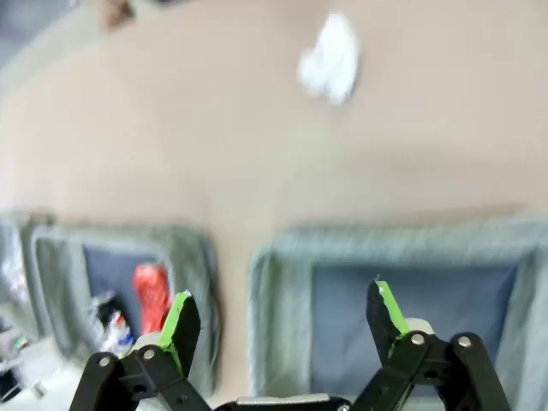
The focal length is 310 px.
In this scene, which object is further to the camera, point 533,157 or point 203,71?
point 203,71

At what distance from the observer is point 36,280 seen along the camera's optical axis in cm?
41.6

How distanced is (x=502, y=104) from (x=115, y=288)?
52.6 cm

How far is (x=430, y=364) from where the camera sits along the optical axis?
0.09 meters

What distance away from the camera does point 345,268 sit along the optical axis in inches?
11.34

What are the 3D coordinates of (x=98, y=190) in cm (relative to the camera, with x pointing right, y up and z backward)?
(-25.8, 3.5, -41.6)

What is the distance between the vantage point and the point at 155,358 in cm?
9.1

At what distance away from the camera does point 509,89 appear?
8.56 inches

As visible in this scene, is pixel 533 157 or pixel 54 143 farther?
pixel 54 143

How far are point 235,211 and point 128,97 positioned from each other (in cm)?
22.9

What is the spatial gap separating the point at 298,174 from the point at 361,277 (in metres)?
0.12

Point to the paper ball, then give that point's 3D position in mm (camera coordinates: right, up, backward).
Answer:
(330, 60), at (53, 139, -257)

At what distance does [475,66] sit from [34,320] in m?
0.70

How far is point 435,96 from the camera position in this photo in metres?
0.25

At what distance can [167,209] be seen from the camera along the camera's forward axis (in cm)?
36.8

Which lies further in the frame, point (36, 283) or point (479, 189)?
point (36, 283)

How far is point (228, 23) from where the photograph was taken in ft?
1.03

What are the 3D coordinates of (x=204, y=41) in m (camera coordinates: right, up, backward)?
(-0.080, 0.204, -0.327)
